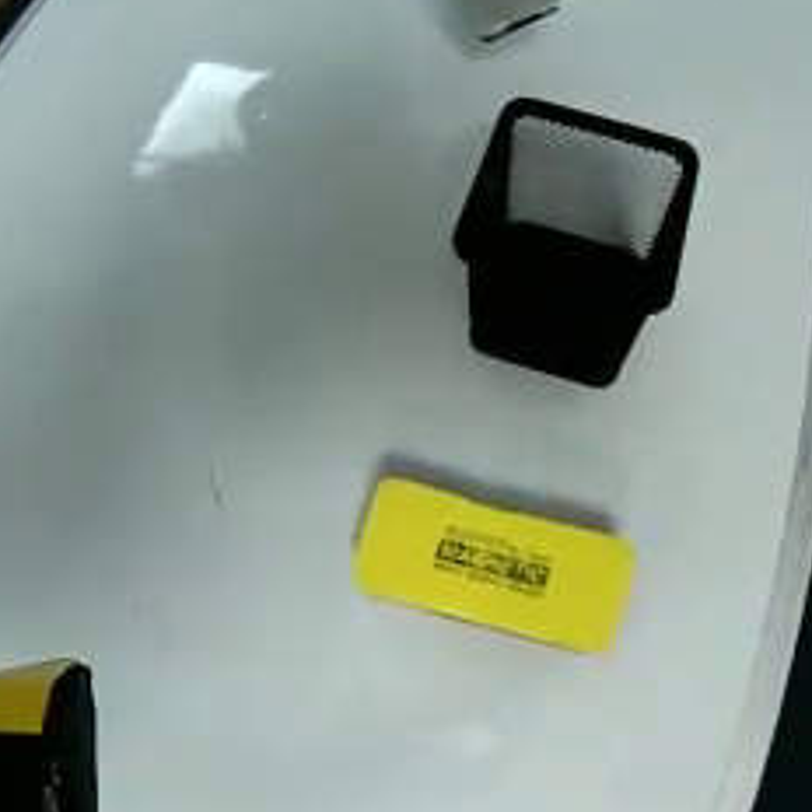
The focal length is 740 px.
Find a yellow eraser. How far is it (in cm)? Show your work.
Position in the image: (470, 561)
Edges: (361, 530), (625, 600)
Span in pixels = √((625 − 361)² + (600 − 530)²) = 273 px
Physical span ≈ 11.0 cm
Depth = focal length × physical span ÷ span in pixels = 740 × 11.0 ÷ 273 = 29.8 cm
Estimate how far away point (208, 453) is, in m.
0.324
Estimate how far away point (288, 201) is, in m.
0.372
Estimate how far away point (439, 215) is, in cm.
37.2
